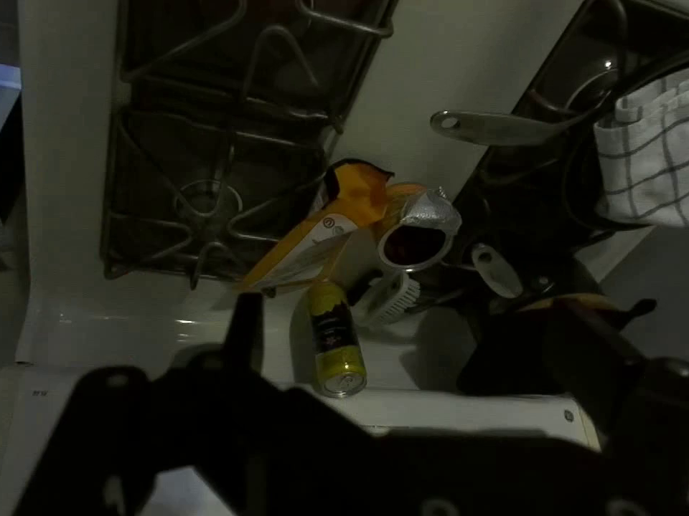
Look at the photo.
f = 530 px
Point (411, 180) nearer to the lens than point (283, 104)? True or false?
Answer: False
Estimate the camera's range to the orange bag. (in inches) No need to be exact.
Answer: From the viewpoint of this photo, the orange bag is 21 in away.
